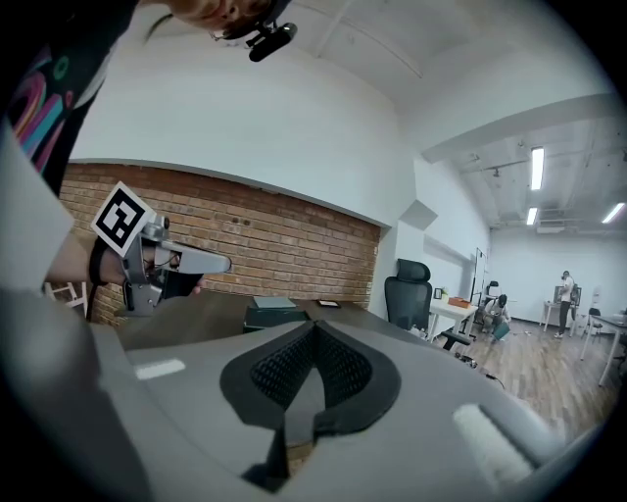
box position in the image: [274, 316]
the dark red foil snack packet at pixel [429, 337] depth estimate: no dark red foil snack packet visible
